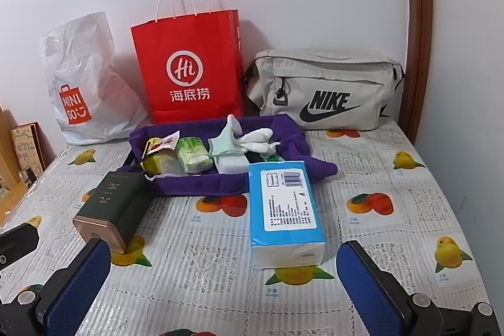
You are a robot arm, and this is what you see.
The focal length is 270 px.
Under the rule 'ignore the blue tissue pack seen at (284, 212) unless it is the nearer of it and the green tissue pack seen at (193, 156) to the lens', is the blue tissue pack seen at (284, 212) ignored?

no

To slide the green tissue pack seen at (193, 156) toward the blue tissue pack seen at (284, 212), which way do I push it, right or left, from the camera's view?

right

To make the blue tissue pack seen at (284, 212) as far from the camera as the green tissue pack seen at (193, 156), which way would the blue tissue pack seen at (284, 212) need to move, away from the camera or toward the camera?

away from the camera

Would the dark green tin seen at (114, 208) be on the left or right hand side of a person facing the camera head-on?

right

